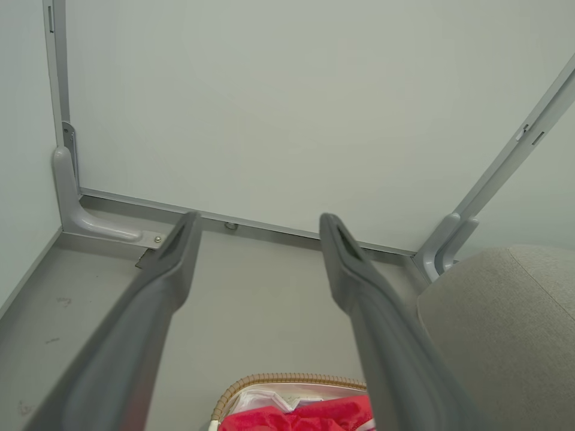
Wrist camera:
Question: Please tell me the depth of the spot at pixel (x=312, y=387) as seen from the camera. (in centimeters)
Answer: Roughly 42.6 centimeters

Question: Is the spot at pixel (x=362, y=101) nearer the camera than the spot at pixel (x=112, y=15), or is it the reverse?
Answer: The spot at pixel (x=112, y=15)

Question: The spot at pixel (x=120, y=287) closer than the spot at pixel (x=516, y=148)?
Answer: Yes

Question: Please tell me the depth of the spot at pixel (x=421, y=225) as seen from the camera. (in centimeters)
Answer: Roughly 85.4 centimeters

